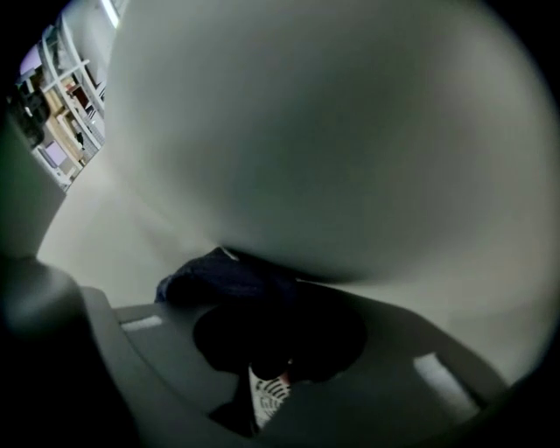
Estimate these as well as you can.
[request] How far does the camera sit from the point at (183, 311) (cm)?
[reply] I'd say 6.1 centimetres.
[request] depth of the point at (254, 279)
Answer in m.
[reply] The camera is 0.092 metres from the point at (254, 279).
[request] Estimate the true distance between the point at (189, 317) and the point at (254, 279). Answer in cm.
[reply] Looks like 5.0 centimetres.
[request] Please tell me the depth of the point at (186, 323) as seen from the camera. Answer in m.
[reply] Roughly 0.051 metres.
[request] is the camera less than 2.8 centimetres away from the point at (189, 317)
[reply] No.
